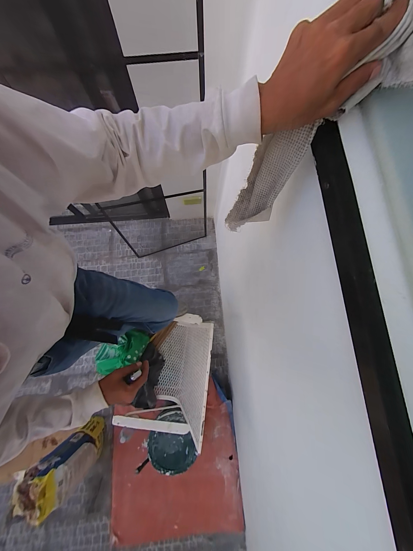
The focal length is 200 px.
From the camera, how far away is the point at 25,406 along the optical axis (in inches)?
15.08

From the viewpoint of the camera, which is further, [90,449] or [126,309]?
[90,449]

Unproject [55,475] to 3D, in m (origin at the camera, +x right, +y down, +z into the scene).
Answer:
(-0.715, 0.946, 0.960)

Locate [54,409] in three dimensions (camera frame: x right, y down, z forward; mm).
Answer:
(-293, 258, 392)

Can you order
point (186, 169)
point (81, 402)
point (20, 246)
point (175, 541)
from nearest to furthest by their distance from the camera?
point (20, 246), point (186, 169), point (81, 402), point (175, 541)

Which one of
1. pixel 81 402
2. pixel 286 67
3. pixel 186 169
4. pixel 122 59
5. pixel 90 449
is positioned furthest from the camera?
pixel 90 449

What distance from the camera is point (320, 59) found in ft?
0.654

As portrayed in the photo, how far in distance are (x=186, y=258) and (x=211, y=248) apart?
23.0cm

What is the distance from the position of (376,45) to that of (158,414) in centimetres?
156.3

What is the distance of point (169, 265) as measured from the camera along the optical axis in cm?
170.6

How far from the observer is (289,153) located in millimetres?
309

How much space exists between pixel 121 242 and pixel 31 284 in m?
1.572

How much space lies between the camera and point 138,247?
67.31 inches

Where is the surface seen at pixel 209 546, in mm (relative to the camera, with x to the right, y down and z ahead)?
(21, 1795, 1341)

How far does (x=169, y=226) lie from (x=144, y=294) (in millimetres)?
1226

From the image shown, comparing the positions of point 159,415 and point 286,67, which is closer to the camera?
point 286,67

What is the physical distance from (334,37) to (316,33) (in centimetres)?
2.2

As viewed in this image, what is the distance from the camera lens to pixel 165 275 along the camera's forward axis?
168.9 cm

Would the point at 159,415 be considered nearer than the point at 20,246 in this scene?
No

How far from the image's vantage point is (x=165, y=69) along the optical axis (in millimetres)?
611

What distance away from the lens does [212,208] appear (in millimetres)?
1648

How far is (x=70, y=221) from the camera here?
1.681m

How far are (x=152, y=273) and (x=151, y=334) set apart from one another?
577 millimetres
